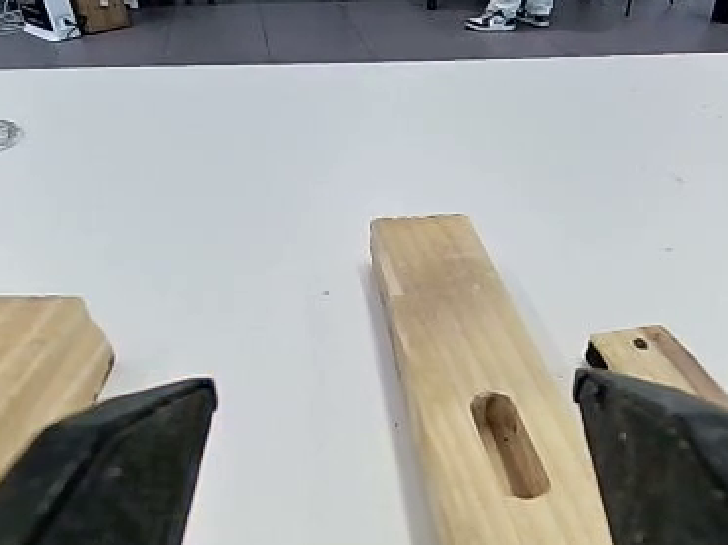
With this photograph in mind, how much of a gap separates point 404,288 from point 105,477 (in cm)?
13.6

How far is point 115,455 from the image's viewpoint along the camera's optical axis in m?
0.07

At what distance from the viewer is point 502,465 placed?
5.72 inches

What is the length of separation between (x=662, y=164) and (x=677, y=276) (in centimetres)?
10.4

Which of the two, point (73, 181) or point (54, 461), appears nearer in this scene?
point (54, 461)

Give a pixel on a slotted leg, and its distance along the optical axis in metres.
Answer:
[494, 471], 0.140 metres

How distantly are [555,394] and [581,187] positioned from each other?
0.521ft

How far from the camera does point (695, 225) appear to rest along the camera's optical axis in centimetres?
25.7

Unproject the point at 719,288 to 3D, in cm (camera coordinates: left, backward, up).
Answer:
(-13.6, -21.9, -0.6)

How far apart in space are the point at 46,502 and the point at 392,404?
4.62 inches

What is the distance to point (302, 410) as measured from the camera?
0.561 ft

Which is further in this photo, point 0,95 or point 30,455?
point 0,95

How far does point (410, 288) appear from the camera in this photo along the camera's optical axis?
0.646 feet

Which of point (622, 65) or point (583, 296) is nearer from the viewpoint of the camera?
point (583, 296)

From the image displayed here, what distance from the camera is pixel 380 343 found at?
193 mm

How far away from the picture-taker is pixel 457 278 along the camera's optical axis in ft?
0.66

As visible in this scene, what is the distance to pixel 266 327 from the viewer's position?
204 millimetres

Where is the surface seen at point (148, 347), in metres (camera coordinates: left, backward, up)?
(0.070, -0.199, -0.025)
